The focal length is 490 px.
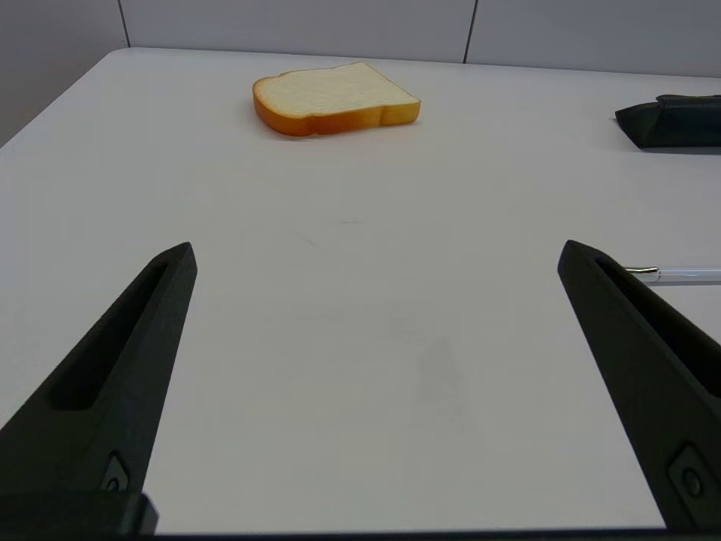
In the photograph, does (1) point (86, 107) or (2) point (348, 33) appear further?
(2) point (348, 33)

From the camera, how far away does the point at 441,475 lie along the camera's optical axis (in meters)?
0.20

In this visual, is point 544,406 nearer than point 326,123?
Yes

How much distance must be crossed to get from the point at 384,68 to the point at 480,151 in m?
0.21

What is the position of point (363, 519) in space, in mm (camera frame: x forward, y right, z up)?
(181, 1, -94)

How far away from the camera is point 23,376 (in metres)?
0.22

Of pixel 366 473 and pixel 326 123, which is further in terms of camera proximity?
pixel 326 123

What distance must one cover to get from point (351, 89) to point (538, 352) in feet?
0.99

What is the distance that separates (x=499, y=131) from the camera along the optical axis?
45.1 cm

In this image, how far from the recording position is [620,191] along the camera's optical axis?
1.252ft

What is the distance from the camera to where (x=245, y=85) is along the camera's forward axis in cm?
49.7

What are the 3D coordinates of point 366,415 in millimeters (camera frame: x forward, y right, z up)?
(215, 3, -65)

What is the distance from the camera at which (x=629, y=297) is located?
101 millimetres

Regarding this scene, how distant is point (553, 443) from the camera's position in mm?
210

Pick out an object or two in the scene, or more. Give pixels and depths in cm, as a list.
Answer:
- table [341, 360]: 23.7 cm

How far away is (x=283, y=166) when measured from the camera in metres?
0.38

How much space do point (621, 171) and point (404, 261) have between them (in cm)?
23.0

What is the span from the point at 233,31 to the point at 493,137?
33.3 cm
